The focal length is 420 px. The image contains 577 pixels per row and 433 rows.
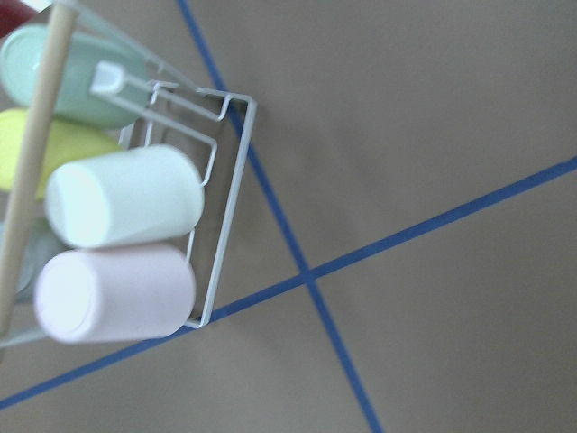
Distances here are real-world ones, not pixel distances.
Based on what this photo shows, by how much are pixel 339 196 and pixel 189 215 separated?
138 mm

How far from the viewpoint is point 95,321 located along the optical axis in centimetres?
24.8

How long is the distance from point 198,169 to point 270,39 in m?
0.142

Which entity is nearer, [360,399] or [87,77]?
[87,77]

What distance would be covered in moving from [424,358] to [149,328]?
0.223m

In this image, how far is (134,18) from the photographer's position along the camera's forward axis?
44.1 centimetres

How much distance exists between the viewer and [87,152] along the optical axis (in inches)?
11.50

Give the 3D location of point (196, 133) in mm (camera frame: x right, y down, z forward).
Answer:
(-89, -82, 404)

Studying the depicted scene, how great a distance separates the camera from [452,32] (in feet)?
1.181

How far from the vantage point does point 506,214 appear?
342 mm

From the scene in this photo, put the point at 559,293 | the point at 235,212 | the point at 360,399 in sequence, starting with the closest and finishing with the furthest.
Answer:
the point at 559,293, the point at 360,399, the point at 235,212

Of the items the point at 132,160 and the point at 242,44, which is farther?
the point at 242,44

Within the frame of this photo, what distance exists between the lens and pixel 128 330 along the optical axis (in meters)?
0.271

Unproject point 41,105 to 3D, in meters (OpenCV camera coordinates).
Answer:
(-0.151, -0.069, 0.256)

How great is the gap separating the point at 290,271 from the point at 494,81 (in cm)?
23.8

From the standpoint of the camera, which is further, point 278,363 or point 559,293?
point 278,363

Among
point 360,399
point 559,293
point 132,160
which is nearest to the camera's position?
point 132,160

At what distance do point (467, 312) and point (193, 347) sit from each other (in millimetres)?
250

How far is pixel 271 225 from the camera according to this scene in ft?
1.281

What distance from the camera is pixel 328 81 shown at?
1.261 ft

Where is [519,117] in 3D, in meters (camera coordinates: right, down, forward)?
(0.189, -0.083, 0.343)

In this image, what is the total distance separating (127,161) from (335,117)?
19.0 cm

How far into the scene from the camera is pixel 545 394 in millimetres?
328
